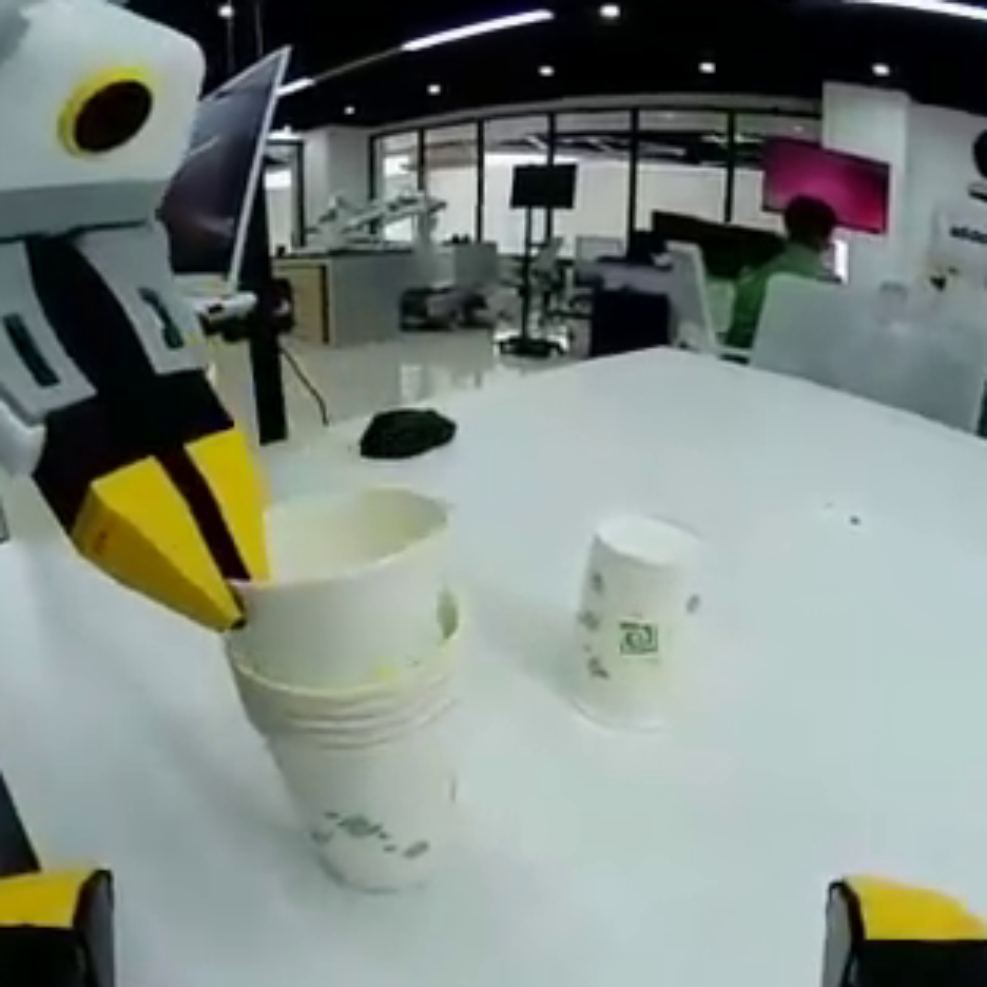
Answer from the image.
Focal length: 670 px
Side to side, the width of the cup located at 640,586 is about 0.05 m.
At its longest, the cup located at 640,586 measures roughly 0.10 m.
